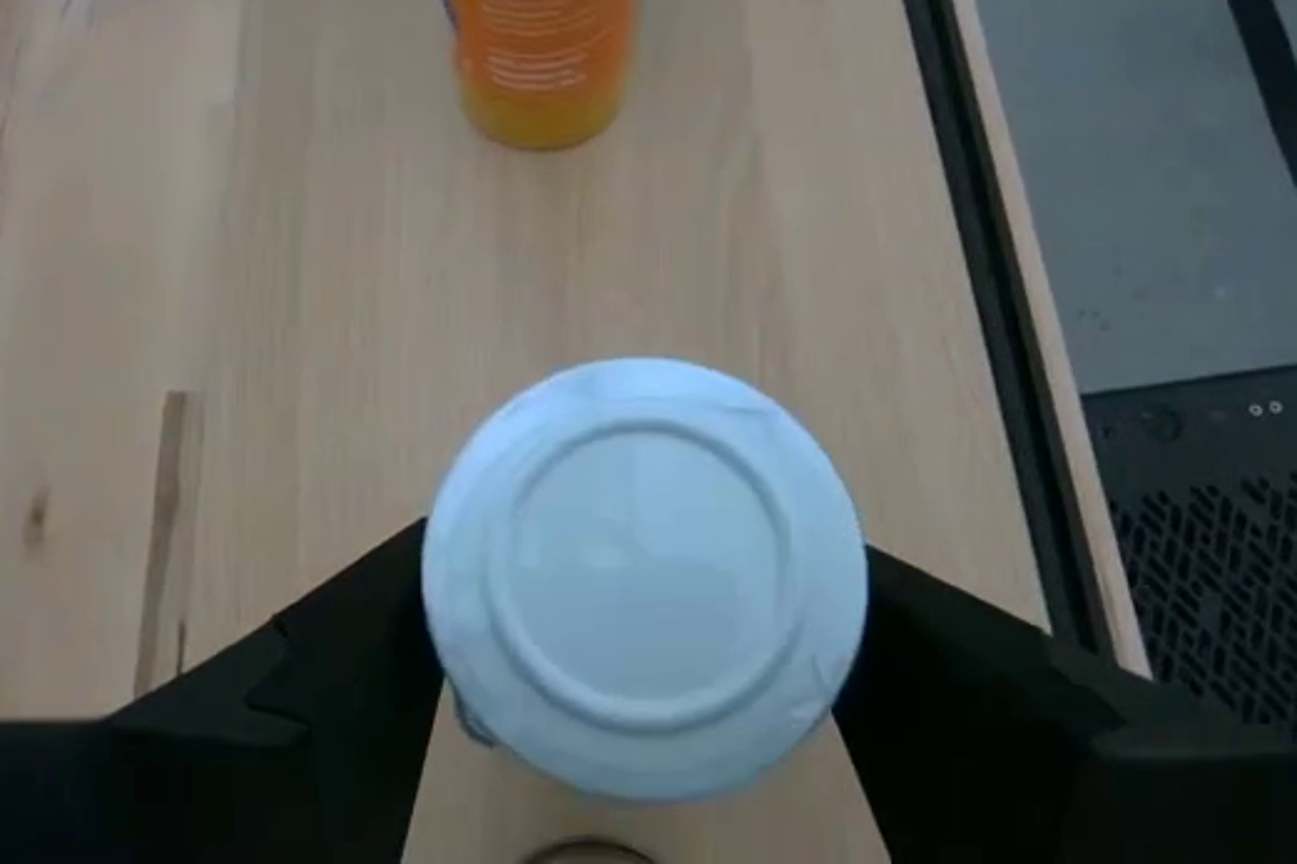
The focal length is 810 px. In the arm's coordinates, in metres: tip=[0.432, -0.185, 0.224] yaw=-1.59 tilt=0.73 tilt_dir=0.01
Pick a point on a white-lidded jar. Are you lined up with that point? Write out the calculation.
White-lidded jar: at (646, 573)
Spot straight below the gripper: (634, 559)
Gap right in the image ≈ -0.001 m
Gap up in the image ≈ -0.008 m
Image right, in the arm's axes = (cos(yaw), sin(yaw)) = (cos(-1.59), sin(-1.59)) = (-0.019, -1.000)
Image up, in the arm's axes = (-sin(yaw), cos(yaw)) = (1.000, -0.019)
Move = gap right · image right + gap up · image up = -0.001 · (-0.019, -1.000) + (-0.008) · (1.000, -0.019) = (-0.008, 0.001) m
Goal = tip + move = (0.432, -0.185) + (-0.008, 0.001) = (0.424, -0.184) m
Distance to move = √((-0.008)² + 0.001²) = 0.008 m
Lined up (within 0.02 m)? 0.008 < 0.02, so yes
